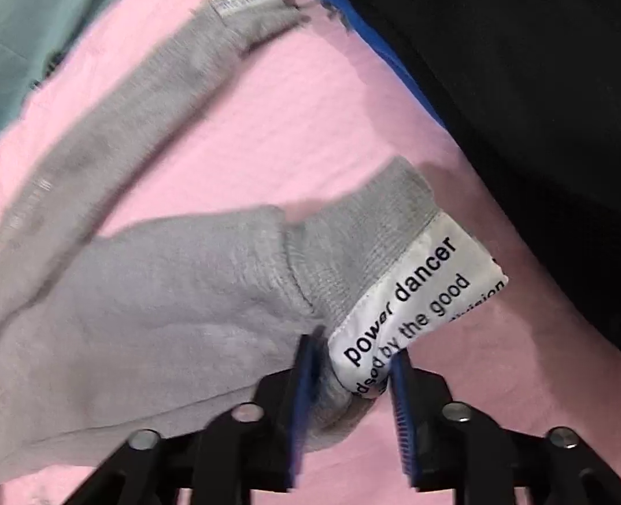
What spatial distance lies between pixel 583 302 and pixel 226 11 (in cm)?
30.2

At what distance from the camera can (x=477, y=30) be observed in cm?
14.0

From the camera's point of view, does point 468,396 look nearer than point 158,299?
Yes

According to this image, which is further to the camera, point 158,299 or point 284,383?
point 158,299

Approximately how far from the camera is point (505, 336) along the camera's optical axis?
119 millimetres

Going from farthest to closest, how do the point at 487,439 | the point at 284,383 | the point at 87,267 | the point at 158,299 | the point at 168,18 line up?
the point at 168,18, the point at 87,267, the point at 158,299, the point at 284,383, the point at 487,439

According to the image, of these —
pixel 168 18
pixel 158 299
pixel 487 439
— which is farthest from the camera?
pixel 168 18

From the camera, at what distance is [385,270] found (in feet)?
0.347

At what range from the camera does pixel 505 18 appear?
13.4cm

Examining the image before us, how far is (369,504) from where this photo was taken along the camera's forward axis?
11.9cm

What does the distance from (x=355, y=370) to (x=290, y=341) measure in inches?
1.82

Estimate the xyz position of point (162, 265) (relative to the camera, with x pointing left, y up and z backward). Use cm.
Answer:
(8.2, -0.7, -18.4)

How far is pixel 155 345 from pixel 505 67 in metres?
0.229

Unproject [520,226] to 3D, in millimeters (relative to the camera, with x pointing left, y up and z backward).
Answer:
(-84, 11, -125)

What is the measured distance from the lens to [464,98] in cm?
13.7

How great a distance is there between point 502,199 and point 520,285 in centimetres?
3.6

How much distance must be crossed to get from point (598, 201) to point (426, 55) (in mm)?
109

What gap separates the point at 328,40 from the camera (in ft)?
0.708

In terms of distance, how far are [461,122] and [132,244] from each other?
196 millimetres

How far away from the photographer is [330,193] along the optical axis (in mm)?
170

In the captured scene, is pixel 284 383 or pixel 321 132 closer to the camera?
pixel 284 383

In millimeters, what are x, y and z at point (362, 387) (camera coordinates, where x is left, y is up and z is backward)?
(-16, -43, -107)

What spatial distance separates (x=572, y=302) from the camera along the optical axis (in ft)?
0.365
